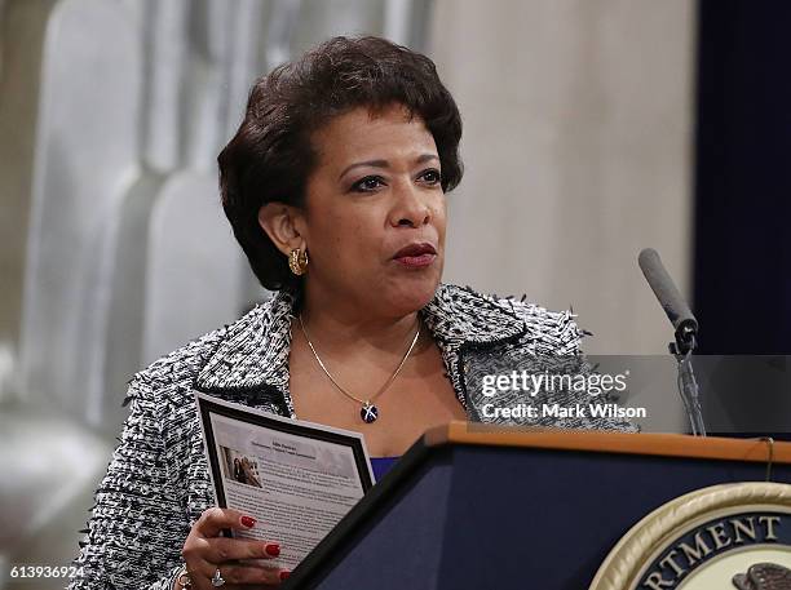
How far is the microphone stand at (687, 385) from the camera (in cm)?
490.9
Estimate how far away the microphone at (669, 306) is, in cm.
503.7
